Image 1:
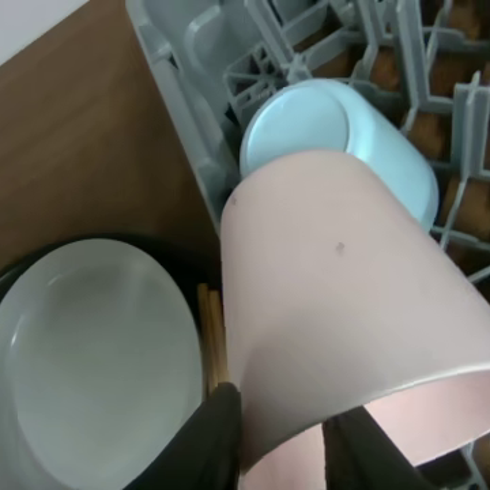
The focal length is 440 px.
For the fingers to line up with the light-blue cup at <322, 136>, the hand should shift 16 mm to the right.
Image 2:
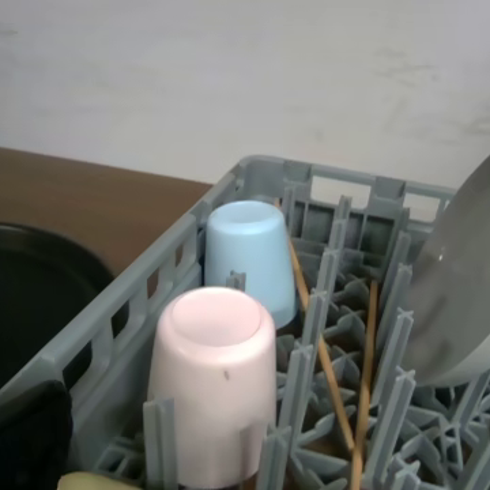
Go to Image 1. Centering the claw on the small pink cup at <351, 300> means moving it 16 mm to the right and 21 mm up.
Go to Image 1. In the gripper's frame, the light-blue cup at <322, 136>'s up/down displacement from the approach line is 38 mm up.
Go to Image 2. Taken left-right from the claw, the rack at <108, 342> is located 93 mm to the left.
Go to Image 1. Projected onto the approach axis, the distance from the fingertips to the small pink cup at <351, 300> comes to 9 mm.
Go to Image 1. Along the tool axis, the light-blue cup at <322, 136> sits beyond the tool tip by 100 mm.
